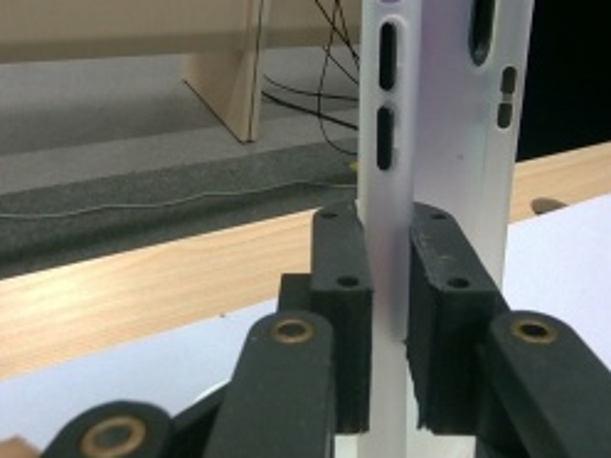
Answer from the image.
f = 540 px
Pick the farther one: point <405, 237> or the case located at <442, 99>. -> case located at <442, 99>
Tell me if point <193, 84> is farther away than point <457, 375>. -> yes
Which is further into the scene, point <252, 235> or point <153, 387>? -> point <252, 235>
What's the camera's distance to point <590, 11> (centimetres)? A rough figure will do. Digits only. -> 111
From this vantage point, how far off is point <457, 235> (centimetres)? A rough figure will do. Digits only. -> 10
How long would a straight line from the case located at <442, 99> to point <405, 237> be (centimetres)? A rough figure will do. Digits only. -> 5
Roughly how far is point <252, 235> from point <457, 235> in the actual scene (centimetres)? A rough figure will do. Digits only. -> 32
